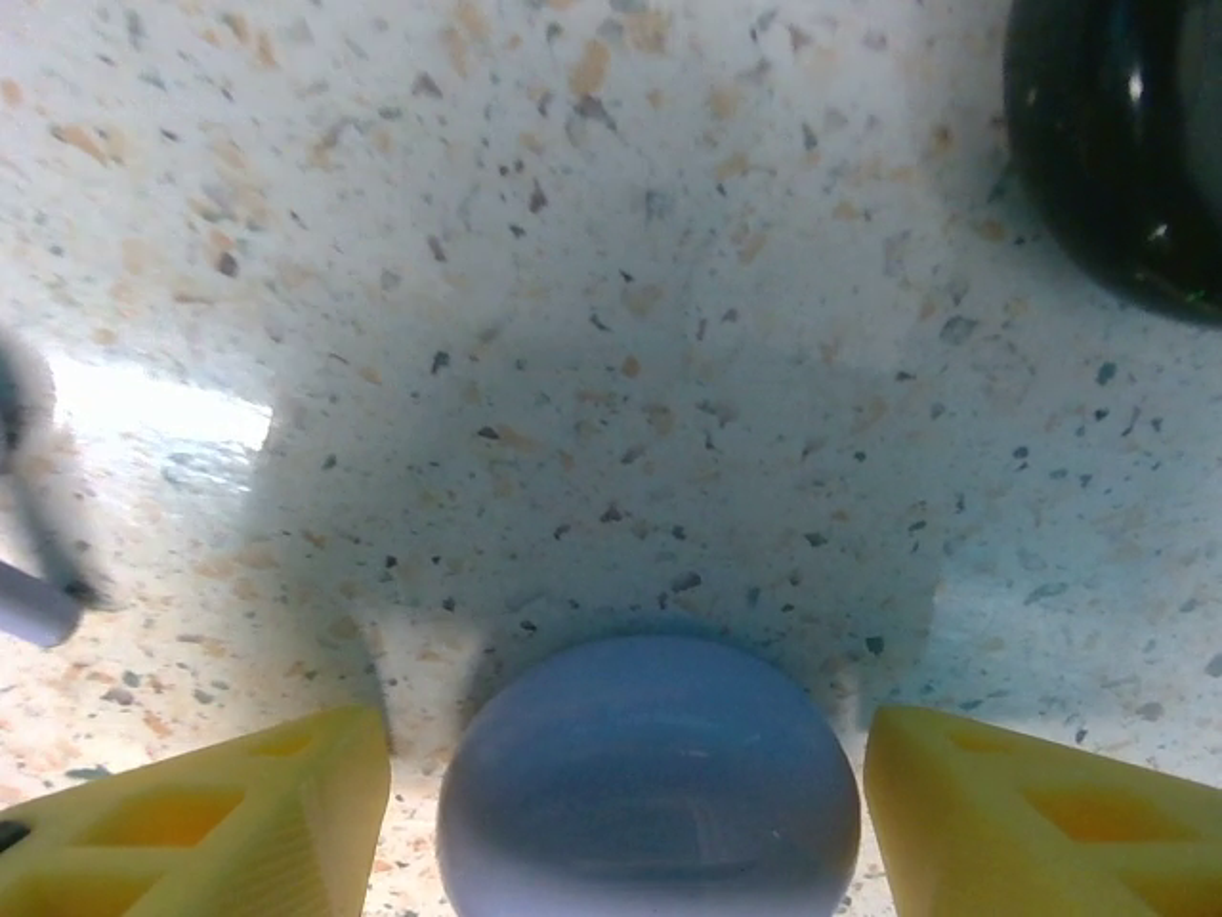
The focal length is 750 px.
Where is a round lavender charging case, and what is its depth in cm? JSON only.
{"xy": [648, 774], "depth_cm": 7.7}
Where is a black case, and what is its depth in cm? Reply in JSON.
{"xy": [1127, 155], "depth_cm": 5.6}
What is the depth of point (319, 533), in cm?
8.3
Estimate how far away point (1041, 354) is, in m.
0.078
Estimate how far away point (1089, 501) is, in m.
0.085
